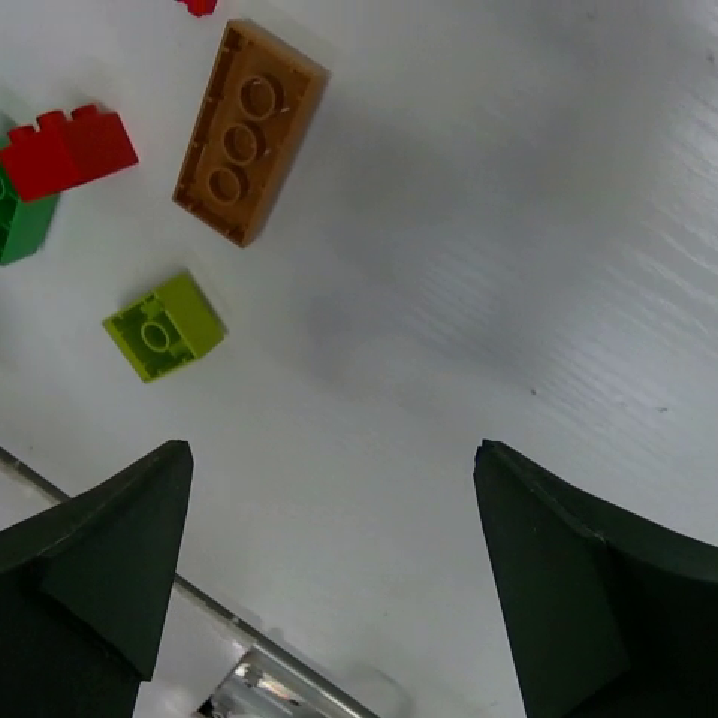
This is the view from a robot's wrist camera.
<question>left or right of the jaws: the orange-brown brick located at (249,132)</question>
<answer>I'd say left.</answer>
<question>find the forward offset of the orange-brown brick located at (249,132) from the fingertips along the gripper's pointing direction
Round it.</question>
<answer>Around 10 cm to go.</answer>
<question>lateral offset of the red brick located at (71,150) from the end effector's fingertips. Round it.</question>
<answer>Estimate: 9 cm left.</answer>
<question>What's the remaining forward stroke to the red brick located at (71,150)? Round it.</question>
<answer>10 cm in the pointing direction.</answer>
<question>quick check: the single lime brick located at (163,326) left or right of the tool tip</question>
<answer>Easy: left.</answer>
